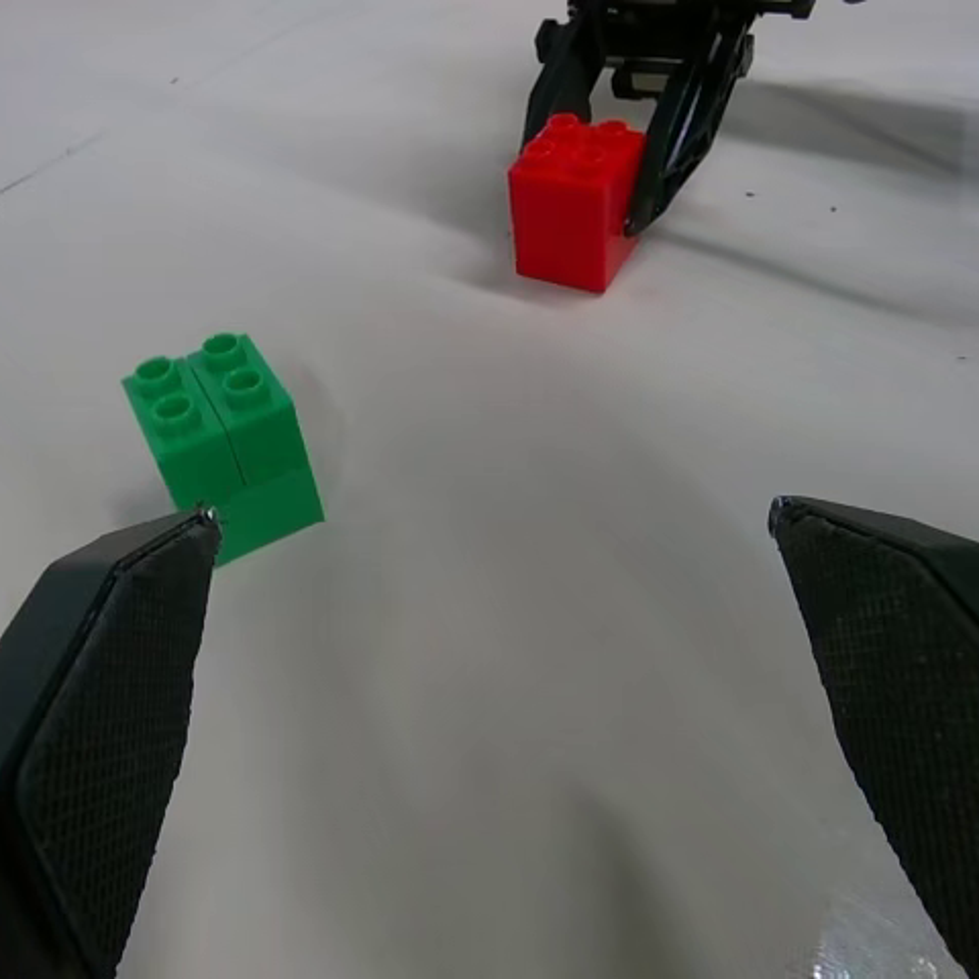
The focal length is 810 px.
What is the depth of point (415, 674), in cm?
16.2
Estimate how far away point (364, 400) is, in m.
0.23
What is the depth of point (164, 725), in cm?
8.0
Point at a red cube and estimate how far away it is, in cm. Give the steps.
Position in the image: (574, 174)
Edge pixels: (565, 283), (579, 121)
Span in the image = √((579 − 565)² + (283 − 121)²) = 163 px
True span ≈ 4.9 cm
Distance = focal length × true span ÷ span in the image = 810 × 4.9 ÷ 163 = 24.3 cm
